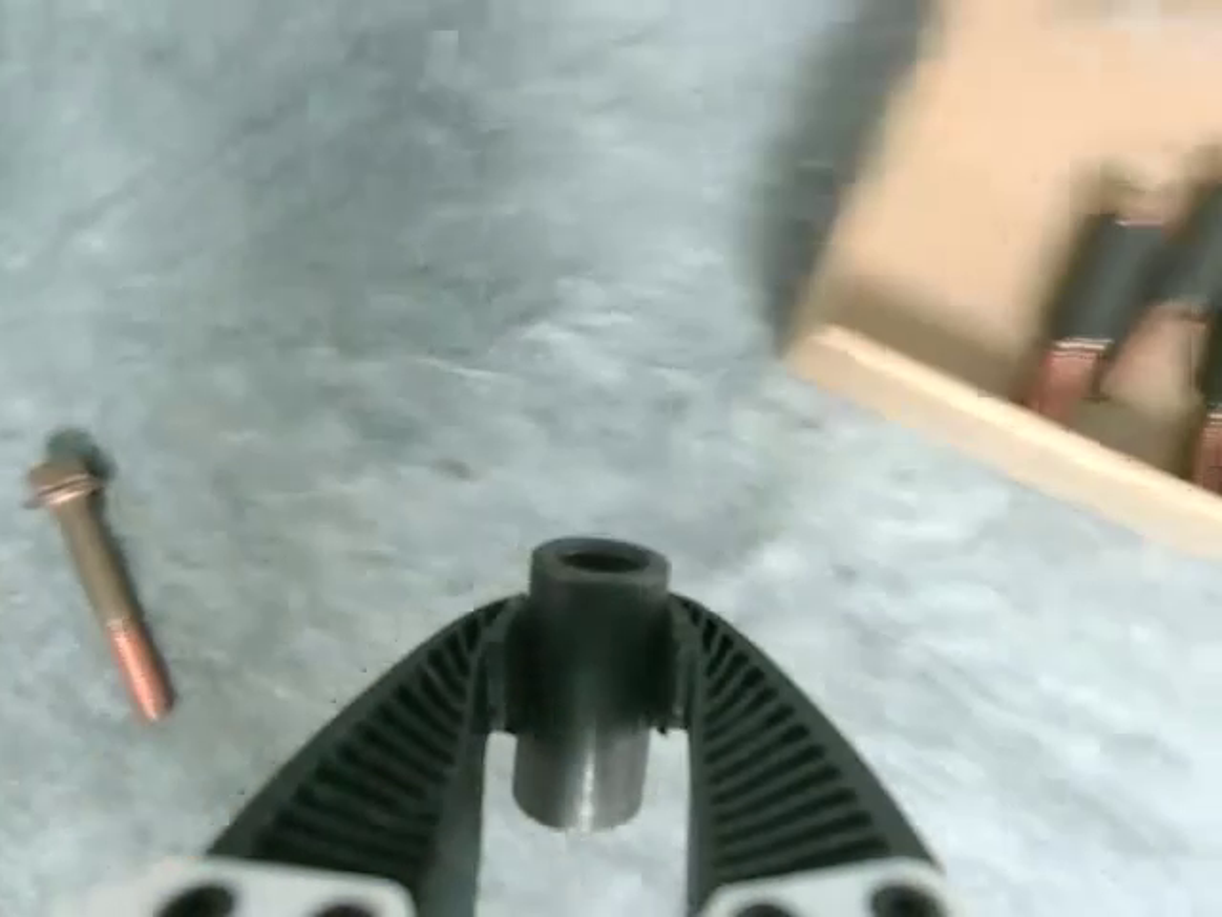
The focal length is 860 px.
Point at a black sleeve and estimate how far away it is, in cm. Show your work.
Location: (589, 719)
Edges: (500, 687), (677, 680)
Apparent size = √((677 - 500)² + (687 - 680)²) = 177 px
Actual size ≈ 2.4 cm
Depth = focal length × actual size / apparent size = 860 × 2.4 / 177 = 11.7 cm
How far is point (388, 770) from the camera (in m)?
0.088
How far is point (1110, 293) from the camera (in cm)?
23.2
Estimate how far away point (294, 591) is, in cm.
23.8
